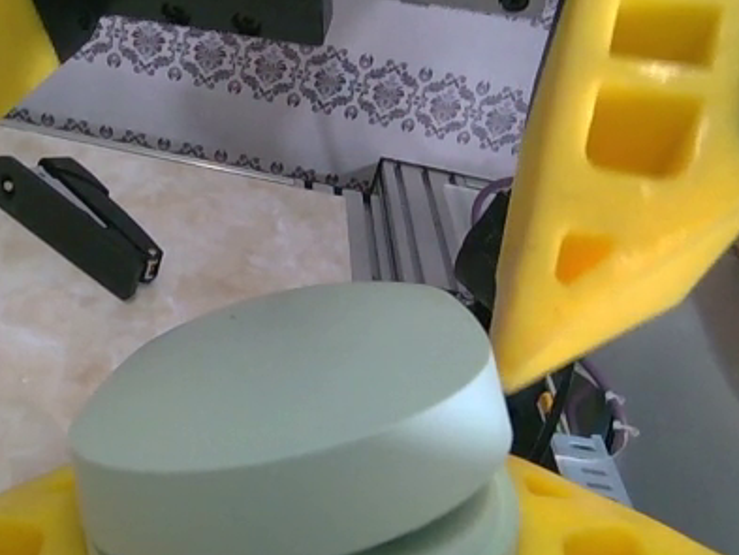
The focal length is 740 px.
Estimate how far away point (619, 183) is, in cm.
8.0
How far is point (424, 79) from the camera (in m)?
0.717
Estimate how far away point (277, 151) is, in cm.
76.4
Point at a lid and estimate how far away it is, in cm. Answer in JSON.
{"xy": [298, 428], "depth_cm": 5.9}
